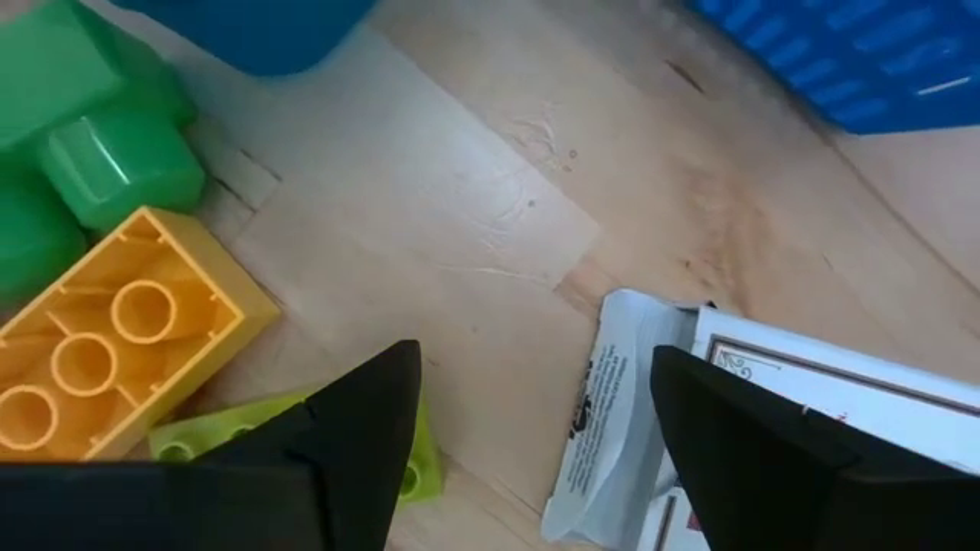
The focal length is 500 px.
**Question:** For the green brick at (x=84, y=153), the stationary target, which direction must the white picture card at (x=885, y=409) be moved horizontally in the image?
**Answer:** left

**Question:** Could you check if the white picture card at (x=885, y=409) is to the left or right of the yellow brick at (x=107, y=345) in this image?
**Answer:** right

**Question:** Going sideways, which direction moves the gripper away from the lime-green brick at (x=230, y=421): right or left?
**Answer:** right

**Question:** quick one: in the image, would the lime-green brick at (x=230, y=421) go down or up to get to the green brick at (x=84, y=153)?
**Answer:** up

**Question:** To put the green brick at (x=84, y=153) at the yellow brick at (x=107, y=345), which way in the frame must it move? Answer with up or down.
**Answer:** down

